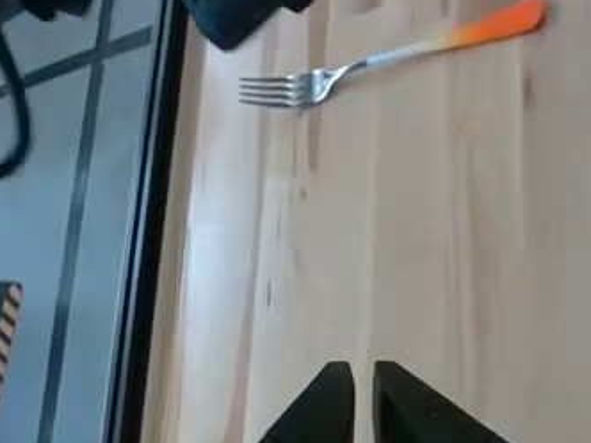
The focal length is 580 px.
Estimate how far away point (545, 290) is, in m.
0.30
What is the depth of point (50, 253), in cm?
210.5
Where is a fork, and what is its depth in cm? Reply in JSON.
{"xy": [381, 54], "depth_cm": 38.7}
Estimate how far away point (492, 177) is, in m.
0.33
